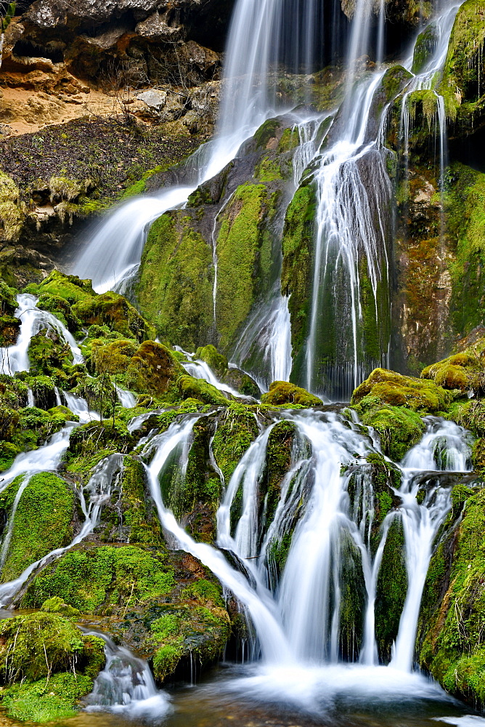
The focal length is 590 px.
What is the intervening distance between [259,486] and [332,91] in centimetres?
2692

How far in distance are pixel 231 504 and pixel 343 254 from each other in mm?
9945

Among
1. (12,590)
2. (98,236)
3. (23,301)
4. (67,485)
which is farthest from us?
(98,236)

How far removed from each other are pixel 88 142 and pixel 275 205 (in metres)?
14.7

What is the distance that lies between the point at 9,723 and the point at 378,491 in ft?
16.6

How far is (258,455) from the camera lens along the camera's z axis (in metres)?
9.32

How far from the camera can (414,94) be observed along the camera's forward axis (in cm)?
1841

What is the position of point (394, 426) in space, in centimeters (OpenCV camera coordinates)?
(264, 109, 1029)

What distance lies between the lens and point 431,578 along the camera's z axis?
691 cm

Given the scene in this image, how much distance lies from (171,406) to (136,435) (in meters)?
1.79

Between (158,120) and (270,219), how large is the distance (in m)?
17.4

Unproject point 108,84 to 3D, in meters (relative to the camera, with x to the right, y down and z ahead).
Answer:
(-7.76, -16.14, 34.41)

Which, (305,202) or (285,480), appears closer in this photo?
(285,480)

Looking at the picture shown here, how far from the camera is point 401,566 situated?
23.7ft

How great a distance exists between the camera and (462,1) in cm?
2589

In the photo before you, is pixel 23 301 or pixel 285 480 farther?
pixel 23 301

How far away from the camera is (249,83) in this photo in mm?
32375

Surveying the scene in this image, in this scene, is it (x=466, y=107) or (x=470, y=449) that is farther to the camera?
(x=466, y=107)

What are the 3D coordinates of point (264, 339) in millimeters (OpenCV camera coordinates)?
(659, -702, 17656)

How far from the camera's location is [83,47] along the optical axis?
109 ft

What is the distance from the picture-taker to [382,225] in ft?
57.5

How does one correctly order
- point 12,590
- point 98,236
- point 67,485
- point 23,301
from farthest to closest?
point 98,236
point 23,301
point 67,485
point 12,590

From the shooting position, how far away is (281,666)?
6773 mm
